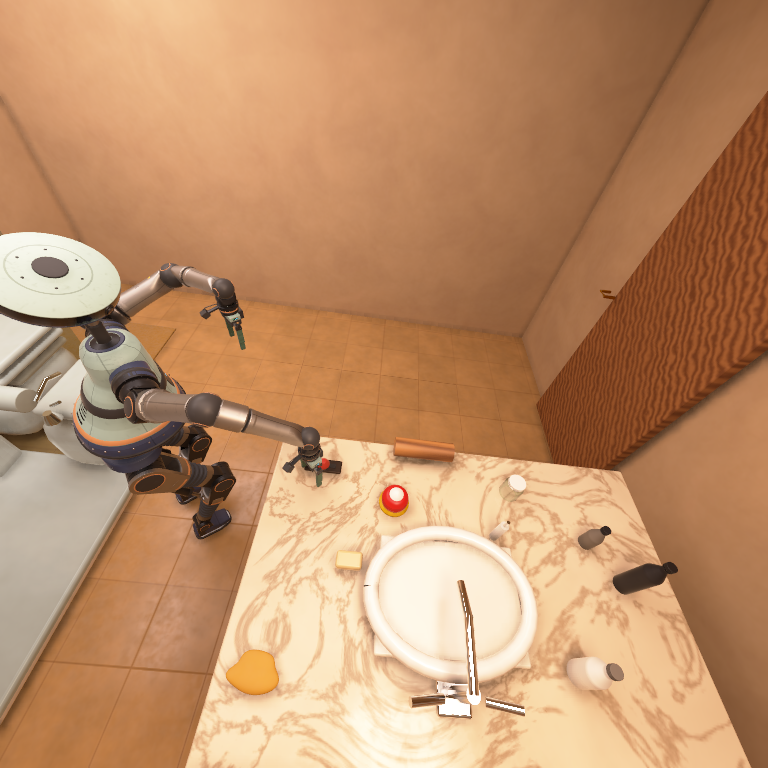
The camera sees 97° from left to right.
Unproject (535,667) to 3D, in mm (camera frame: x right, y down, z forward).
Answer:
(409, 766, 920)

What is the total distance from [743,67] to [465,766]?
2.751 metres

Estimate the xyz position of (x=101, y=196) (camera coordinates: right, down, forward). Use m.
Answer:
(-2.151, -1.428, 2.593)

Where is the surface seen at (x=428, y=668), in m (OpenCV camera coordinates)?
(0.110, 0.705, 0.844)

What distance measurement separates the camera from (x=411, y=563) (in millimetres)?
1023

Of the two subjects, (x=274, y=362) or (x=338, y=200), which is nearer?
(x=338, y=200)

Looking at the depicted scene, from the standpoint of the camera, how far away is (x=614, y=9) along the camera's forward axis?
174.8 centimetres

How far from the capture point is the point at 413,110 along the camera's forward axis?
82.65 inches

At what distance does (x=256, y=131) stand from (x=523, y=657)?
9.748ft

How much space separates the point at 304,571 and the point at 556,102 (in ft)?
9.064

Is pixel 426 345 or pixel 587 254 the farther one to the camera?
pixel 426 345

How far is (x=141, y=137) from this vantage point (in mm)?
2291

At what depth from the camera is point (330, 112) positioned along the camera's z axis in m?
2.131

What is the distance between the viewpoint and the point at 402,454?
4.118 ft

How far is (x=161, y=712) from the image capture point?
1399mm

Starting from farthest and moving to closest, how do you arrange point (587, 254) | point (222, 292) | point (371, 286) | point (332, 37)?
point (371, 286) → point (587, 254) → point (332, 37) → point (222, 292)

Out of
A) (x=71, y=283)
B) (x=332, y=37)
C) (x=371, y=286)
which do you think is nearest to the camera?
(x=71, y=283)

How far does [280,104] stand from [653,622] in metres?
3.055

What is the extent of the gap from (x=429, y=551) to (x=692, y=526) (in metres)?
1.258

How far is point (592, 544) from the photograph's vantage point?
3.638ft

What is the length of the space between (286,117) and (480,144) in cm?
125.3

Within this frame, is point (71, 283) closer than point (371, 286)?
Yes

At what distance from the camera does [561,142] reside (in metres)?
2.175
